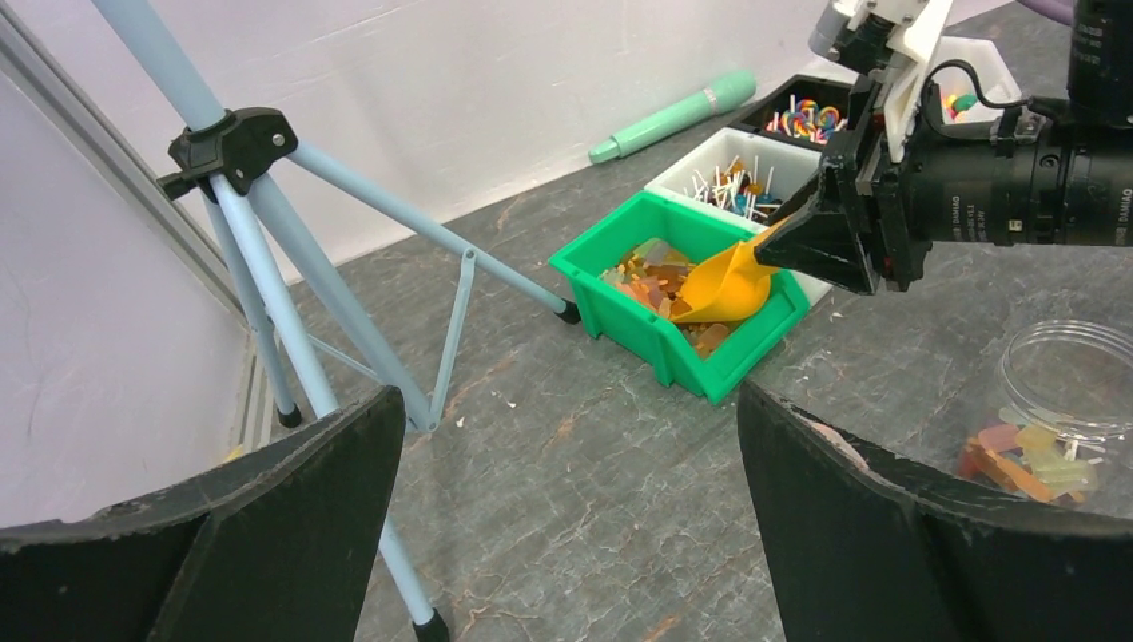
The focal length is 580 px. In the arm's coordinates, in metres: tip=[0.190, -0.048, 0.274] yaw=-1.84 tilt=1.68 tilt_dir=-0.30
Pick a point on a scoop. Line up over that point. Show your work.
Scoop: at (728, 281)
Where the gripper would land: below the image
Error right in the image ~ 0.073 m
Error up in the image ~ 0.223 m
Image right, in the arm's axes = (cos(yaw), sin(yaw)) = (cos(-1.84), sin(-1.84)) = (-0.266, -0.964)
Image up, in the arm's axes = (-sin(yaw), cos(yaw)) = (0.964, -0.266)
Move = error right * image right + error up * image up = 0.073 * (-0.266, -0.964) + 0.223 * (0.964, -0.266) = (0.196, -0.130) m
New position = tip + move = (0.190, -0.048) + (0.196, -0.130) = (0.386, -0.178) m
Length of the move = sqrt(0.196**2 + (-0.130)**2) = 0.235 m
Already lined up (within 0.02 m)? 0.235 >= 0.02, so no
